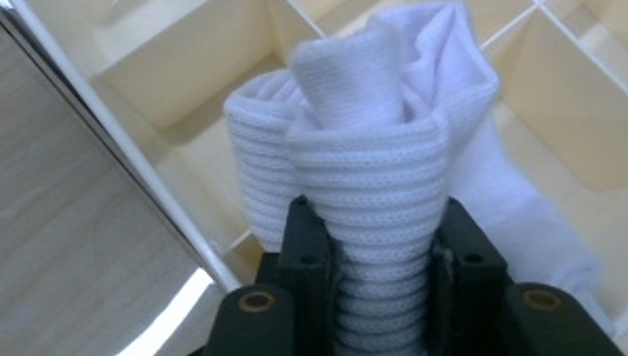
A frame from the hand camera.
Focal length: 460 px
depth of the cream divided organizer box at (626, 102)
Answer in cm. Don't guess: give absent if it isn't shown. Around 13.0 cm.
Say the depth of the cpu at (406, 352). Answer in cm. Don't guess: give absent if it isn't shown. absent
